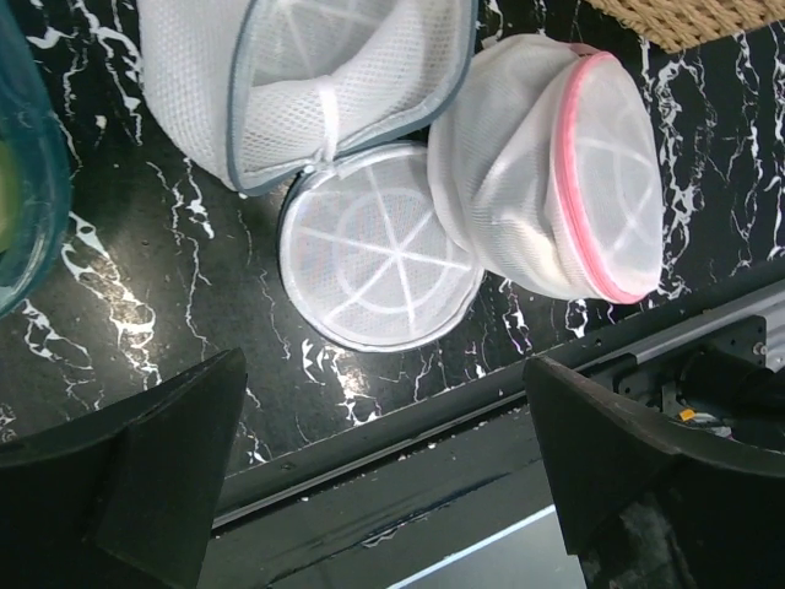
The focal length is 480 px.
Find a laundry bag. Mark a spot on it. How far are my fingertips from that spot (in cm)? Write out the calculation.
Where the fingertips would meet: at (388, 361), depth ≈ 14.9 cm
Laundry bag: at (543, 172), depth ≈ 27.1 cm
Forward = object depth - fingertip depth = 27.1 - 14.9 = 12.2 cm
Right of the fingertips ≈ 8.7 cm
Down from the fingertips ≈ -9.1 cm
Distance = sqrt(forward^2 + right^2 + down^2) = sqrt(12.2^2 + 8.7^2 + (-9.1)^2) = 17.5 cm
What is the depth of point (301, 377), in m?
0.36
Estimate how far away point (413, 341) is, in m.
0.37
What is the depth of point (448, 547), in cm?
43.8
